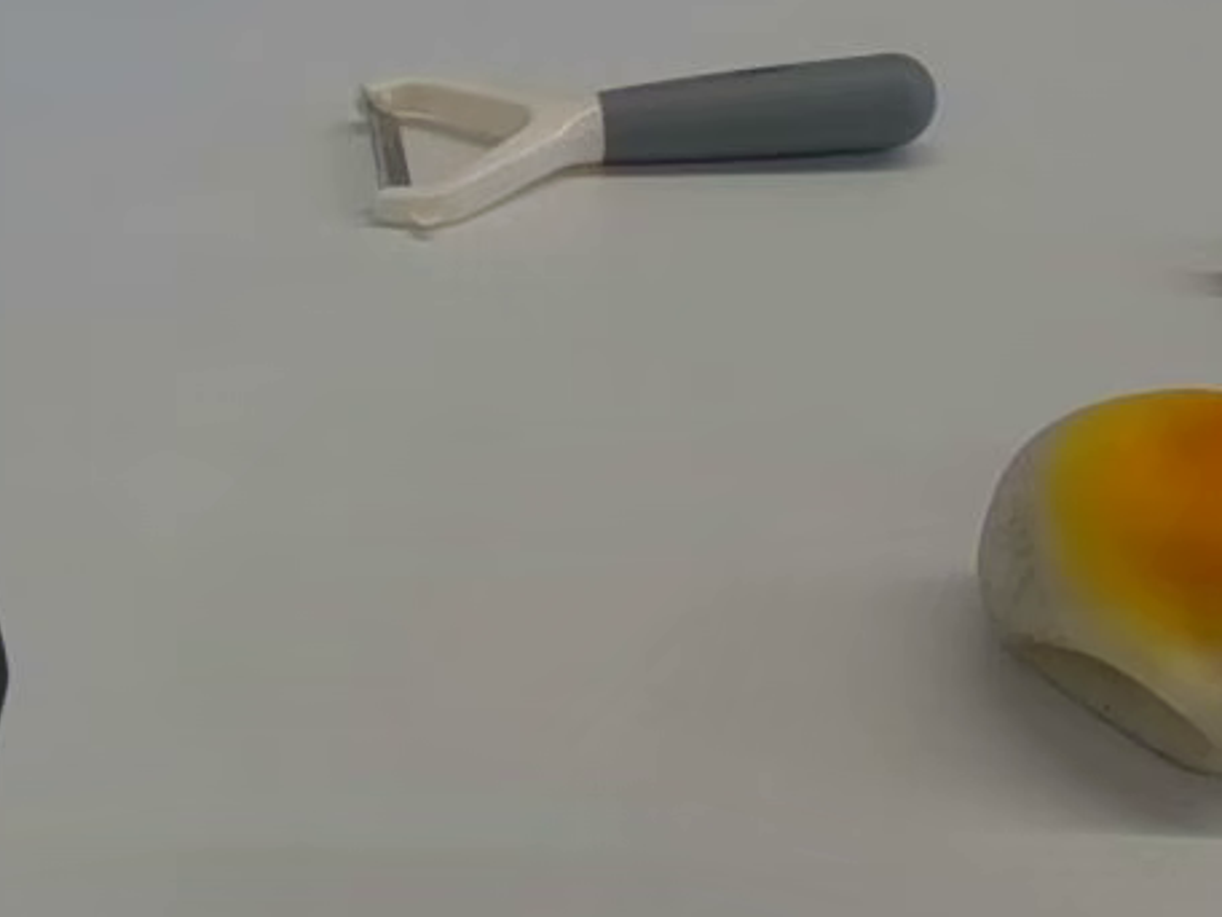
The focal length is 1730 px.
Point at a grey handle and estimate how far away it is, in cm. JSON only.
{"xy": [824, 103], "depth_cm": 41.8}
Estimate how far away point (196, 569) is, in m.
0.30
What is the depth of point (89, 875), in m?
0.24
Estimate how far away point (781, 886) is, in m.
0.24
